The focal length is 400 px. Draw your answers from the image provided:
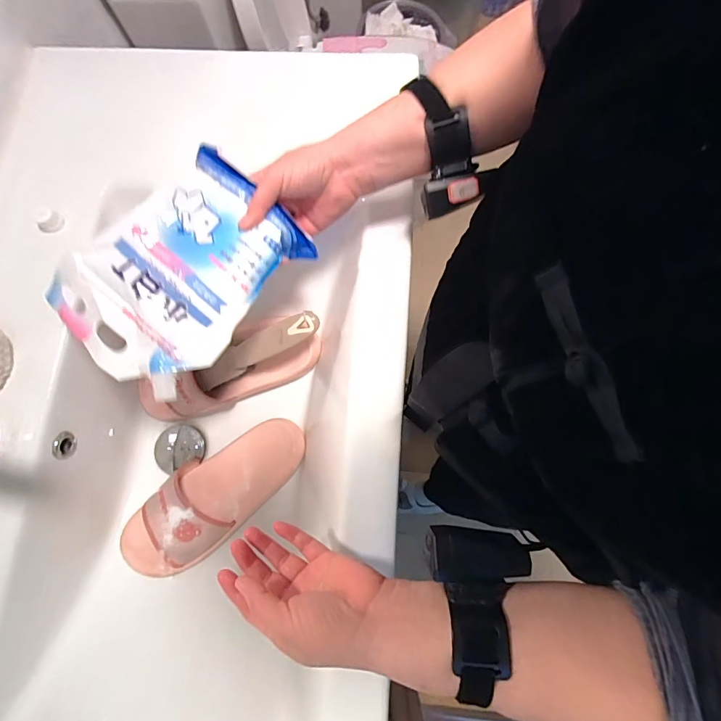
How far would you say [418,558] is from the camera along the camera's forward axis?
3.543ft

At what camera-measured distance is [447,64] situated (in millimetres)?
334

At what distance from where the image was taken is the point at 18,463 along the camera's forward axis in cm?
41.7

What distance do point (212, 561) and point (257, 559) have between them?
0.663ft

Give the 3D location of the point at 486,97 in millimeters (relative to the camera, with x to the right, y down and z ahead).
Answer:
(104, -217, 333)

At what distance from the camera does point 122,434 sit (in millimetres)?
563

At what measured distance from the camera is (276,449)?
54.2 centimetres

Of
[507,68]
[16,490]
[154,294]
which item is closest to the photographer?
[507,68]

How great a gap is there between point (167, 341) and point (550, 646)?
1.219ft

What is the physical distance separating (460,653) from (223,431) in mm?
428

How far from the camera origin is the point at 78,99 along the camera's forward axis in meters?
0.56

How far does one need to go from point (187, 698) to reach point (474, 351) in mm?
456

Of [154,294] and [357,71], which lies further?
[357,71]

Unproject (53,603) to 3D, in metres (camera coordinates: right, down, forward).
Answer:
(-0.358, 0.283, 0.471)

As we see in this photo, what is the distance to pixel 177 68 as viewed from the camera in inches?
21.32

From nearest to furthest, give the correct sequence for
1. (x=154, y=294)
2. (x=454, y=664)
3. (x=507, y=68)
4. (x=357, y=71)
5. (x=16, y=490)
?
(x=454, y=664) < (x=507, y=68) < (x=154, y=294) < (x=16, y=490) < (x=357, y=71)

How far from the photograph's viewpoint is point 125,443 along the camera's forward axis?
1.853 feet

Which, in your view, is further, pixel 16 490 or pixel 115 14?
pixel 115 14

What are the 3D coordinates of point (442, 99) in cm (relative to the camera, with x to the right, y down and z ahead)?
(6.8, -21.7, 33.6)

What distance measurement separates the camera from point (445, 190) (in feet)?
1.22

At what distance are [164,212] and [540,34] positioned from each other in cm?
34.8

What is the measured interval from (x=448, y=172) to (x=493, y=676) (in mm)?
384

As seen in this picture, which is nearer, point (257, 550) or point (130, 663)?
point (257, 550)
